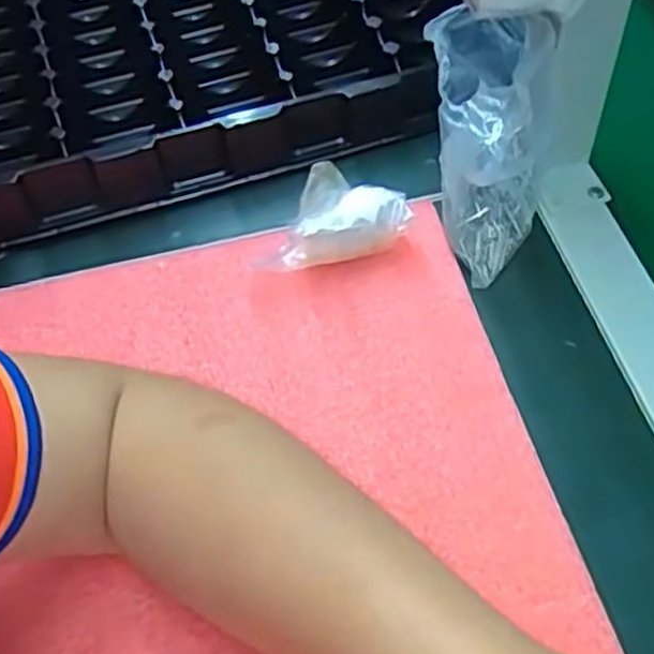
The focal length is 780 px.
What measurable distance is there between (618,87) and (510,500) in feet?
1.624

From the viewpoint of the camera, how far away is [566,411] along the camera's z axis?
0.400 m

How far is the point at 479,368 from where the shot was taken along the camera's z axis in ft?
1.300

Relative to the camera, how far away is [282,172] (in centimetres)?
49.6

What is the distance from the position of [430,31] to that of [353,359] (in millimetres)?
182

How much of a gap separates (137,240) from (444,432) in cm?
22.1

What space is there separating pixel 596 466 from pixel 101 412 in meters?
0.237

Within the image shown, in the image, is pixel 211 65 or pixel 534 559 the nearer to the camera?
pixel 534 559

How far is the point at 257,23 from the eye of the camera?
20.89 inches

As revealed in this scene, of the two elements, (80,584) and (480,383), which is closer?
(80,584)

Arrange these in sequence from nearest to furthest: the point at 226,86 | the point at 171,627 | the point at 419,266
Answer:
the point at 171,627 < the point at 419,266 < the point at 226,86

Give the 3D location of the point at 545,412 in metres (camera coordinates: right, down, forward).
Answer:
(0.114, 0.044, 0.403)

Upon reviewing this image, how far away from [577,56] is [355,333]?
0.626ft

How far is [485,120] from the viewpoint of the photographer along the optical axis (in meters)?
0.389

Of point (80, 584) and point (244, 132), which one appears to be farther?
point (244, 132)

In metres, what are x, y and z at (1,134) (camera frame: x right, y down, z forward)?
(-0.211, -0.125, 0.517)

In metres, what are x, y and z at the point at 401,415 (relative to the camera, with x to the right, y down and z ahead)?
(0.037, 0.044, 0.386)

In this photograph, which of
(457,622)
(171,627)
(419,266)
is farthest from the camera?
(419,266)

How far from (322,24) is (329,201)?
0.209 m

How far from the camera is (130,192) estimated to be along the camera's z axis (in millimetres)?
478

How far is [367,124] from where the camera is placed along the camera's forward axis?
492mm

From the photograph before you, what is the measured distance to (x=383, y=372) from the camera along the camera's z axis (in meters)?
0.401

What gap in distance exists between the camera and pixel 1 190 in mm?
452
